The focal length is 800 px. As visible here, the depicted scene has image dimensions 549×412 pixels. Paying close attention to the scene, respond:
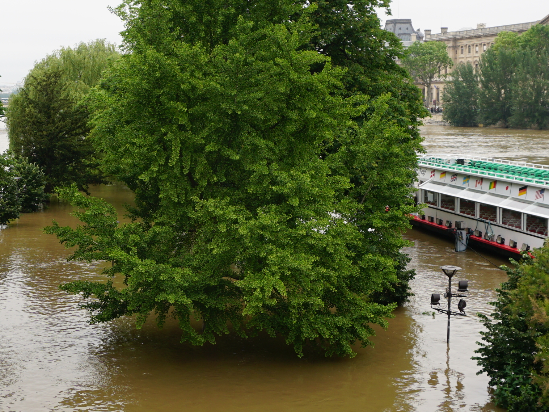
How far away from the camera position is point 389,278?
20.0 meters

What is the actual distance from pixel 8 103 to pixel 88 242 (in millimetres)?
46011

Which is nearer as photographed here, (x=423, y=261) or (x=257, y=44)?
(x=257, y=44)

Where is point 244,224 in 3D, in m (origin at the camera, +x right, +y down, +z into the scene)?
(-0.68, 0.39, 17.55)

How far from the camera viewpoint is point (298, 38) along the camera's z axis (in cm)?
1852

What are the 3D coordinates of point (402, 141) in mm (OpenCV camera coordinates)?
(4009, -2137, 26994)

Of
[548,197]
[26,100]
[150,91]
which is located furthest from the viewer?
[26,100]

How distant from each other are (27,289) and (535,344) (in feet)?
55.2

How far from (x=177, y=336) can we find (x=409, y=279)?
9024 mm

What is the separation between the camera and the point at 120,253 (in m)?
17.6

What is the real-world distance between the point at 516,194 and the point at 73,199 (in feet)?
77.4

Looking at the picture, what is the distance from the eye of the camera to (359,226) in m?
20.9

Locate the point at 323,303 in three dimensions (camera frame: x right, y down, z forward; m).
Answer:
(1.05, 2.23, 19.08)

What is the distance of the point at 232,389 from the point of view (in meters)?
18.5

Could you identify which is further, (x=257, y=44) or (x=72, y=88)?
(x=72, y=88)

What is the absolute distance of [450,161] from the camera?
1773 inches

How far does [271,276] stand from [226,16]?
21.1 feet

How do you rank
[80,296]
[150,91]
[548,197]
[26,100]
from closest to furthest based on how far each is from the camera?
[150,91]
[80,296]
[548,197]
[26,100]

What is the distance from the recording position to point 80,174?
1810 inches

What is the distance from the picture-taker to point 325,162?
1956 cm

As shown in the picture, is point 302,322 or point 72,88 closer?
point 302,322

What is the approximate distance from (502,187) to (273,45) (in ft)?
73.4

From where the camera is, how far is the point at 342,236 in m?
18.7
